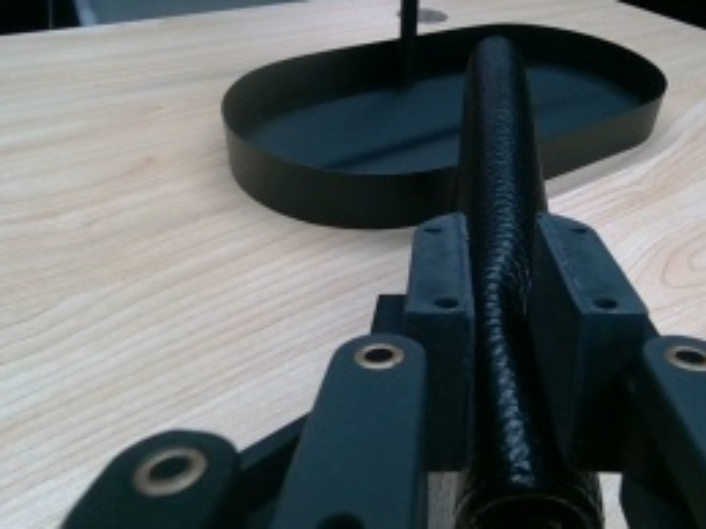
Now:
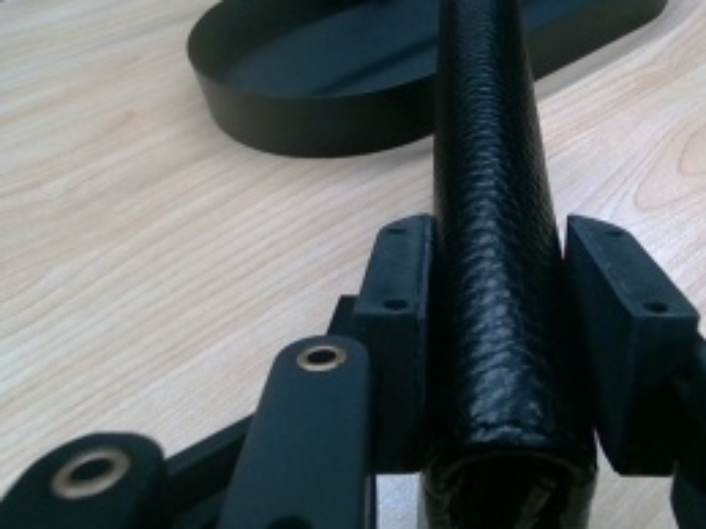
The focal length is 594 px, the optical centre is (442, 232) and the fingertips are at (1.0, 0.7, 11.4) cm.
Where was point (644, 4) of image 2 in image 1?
[635, 129]
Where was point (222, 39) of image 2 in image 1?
[250, 102]
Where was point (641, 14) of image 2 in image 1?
[631, 138]
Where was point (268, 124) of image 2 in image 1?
[287, 187]
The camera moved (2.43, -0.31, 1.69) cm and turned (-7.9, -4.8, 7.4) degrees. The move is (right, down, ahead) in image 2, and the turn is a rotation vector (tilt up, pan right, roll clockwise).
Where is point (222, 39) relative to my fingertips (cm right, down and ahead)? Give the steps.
In image 1: (250, 102)
Lens distortion: small
Corrected for the turn = (250, 102) rotated by (7.9, 4.8, -7.4) degrees = (277, 41)
Disparity in x = 277 - 222 = 55 px
Pixels from centre = 277 - 442 = -165 px
Depth = (focal length * move right - pixels from centre * move ahead) / disparity = (594 * 2.43 - (-165) * 1.69) / 55 = (1443.42 - (-278.85)) / 55 = 1722.27 / 55 = 31.3 cm
Right of the camera = (x - centre x) * depth / focal length = (222 - 442) * 31.3 / 594 = -11.6 cm
Down from the camera = (y - centre y) * depth / focal length = (39 - 232) * 31.3 / 594 = -10.2 cm
From the fingertips = (right, down, depth) - fingertips = (-11.6, -10.2, 31.3) - (1.0, 0.7, 11.4) = (-12.6, -10.9, 19.9) cm
Between the fingers? no
